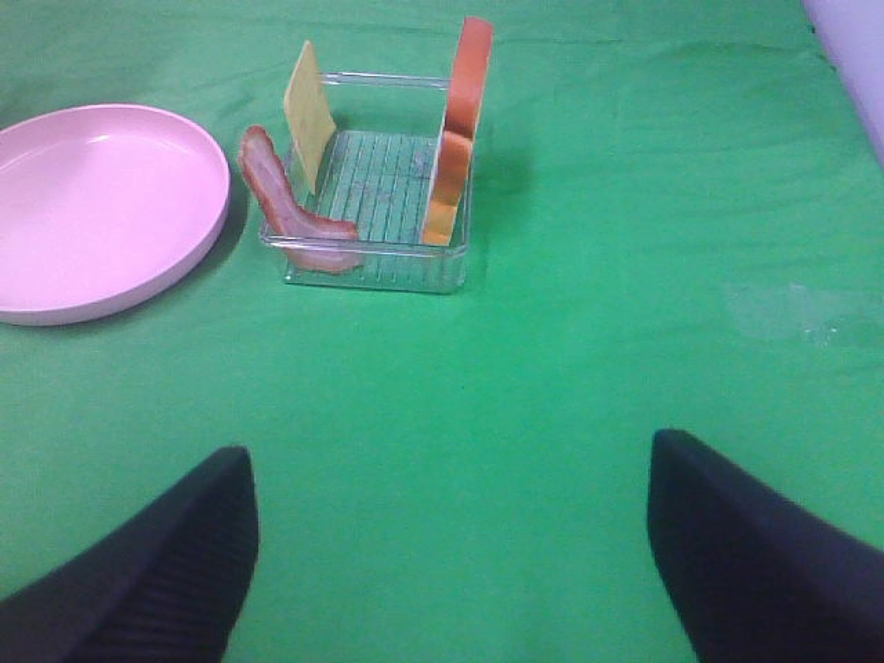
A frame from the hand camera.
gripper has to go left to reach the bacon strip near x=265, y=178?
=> Yes.
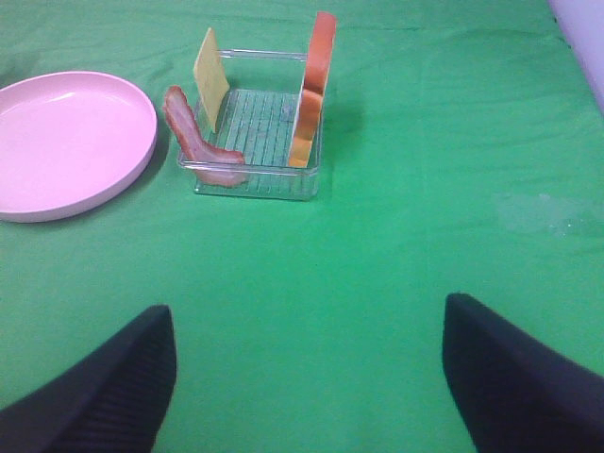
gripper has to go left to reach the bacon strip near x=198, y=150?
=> Yes.
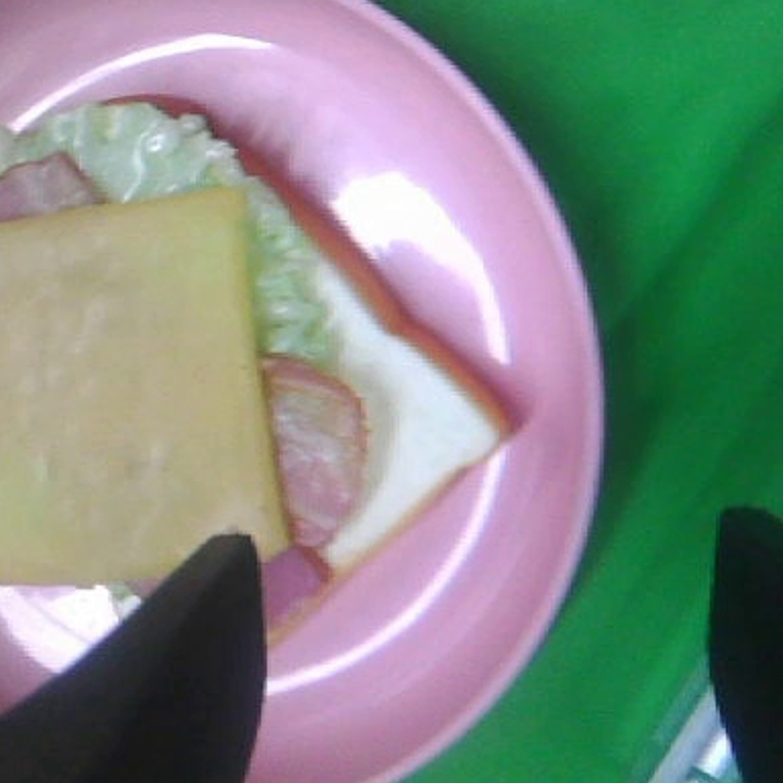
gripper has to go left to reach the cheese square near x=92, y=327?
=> Yes.
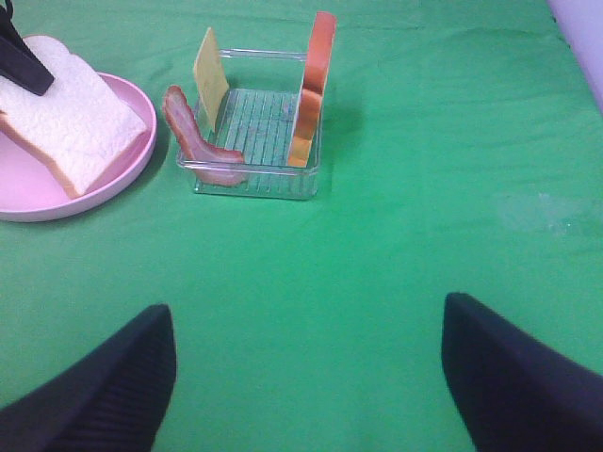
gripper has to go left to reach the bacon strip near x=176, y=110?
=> Yes.
